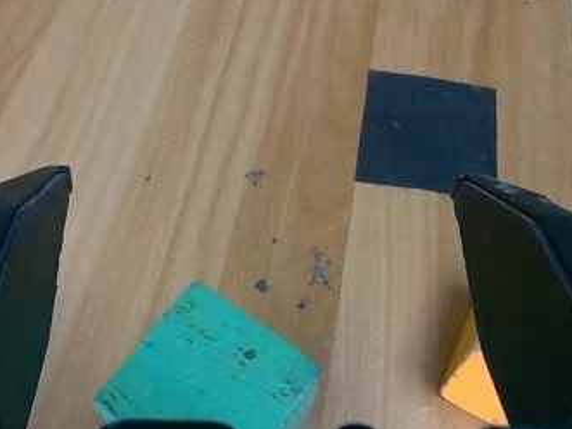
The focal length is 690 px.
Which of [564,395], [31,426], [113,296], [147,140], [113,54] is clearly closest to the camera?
[564,395]

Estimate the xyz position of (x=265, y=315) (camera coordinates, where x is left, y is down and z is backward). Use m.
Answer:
(0.007, 0.032, -0.220)

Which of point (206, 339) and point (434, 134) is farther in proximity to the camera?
point (434, 134)

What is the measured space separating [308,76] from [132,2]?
0.297 feet

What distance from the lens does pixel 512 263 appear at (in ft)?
0.341

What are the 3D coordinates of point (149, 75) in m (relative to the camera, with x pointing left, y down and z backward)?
(0.056, -0.058, -0.274)

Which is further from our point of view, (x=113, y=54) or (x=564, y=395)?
(x=113, y=54)

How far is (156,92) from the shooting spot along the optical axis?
27.0cm

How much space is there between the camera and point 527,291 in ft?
0.326

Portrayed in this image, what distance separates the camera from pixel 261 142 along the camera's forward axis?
25.8 cm

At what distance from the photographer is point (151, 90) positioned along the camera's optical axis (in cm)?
27.1

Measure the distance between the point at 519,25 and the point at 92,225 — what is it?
19.7cm

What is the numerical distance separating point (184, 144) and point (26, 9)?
10.9 centimetres

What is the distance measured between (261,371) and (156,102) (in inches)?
5.35

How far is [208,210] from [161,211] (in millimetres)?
17

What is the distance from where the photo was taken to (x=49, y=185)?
10.5cm

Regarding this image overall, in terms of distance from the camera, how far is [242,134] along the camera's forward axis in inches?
10.24

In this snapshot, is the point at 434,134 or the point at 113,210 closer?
the point at 113,210

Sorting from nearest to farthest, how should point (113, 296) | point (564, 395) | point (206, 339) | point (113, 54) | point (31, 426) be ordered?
1. point (564, 395)
2. point (206, 339)
3. point (31, 426)
4. point (113, 296)
5. point (113, 54)

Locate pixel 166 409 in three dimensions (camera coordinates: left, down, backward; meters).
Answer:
(0.029, 0.046, -0.163)

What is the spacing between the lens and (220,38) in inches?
11.31

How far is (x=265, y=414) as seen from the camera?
0.163 m

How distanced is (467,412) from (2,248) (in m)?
0.159
